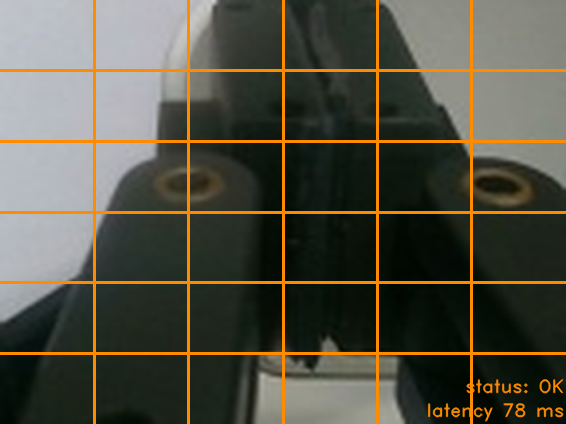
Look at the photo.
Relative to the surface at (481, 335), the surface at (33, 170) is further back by 0.14 meters.
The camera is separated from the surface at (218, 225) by 0.07 meters.
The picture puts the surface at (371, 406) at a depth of 0.20 meters.
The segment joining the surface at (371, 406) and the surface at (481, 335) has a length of 0.13 meters.
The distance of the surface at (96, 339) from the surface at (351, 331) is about 0.04 meters.
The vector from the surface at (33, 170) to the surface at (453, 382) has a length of 0.15 meters.
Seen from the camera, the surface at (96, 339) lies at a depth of 0.06 meters.
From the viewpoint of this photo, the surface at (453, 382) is 0.08 meters away.
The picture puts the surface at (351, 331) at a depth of 0.09 meters.
